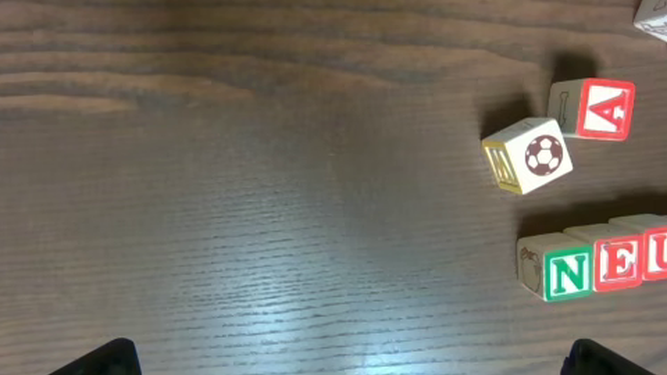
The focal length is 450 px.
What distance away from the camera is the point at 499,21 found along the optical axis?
0.817ft

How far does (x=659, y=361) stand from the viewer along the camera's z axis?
288mm

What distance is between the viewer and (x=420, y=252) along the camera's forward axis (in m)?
0.262

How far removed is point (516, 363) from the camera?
0.277 metres

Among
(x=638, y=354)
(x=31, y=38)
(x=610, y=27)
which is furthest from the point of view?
(x=638, y=354)

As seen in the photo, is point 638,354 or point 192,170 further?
point 638,354

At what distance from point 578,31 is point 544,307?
6.51 inches

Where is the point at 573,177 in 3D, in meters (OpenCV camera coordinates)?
(0.144, -0.006, 0.265)

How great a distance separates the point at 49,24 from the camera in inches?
9.01

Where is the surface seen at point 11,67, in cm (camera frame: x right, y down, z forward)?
(-16.0, -5.9, 23.0)

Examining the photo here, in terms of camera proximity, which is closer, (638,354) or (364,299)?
(364,299)

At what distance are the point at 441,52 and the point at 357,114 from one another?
0.057 meters

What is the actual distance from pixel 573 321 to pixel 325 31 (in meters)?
0.232

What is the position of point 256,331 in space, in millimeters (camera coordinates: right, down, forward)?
(-44, 83, 259)

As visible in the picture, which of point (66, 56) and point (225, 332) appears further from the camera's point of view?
point (225, 332)

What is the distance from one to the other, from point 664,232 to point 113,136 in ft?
0.987

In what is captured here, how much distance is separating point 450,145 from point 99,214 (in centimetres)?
19.5

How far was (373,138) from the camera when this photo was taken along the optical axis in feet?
0.823

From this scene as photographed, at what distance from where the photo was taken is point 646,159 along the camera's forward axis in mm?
268

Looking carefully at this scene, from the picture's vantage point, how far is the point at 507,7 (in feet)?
0.815

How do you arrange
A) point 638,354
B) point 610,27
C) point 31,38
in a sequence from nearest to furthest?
point 31,38 → point 610,27 → point 638,354

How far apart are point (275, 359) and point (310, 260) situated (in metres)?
0.063

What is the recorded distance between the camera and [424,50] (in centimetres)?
24.7
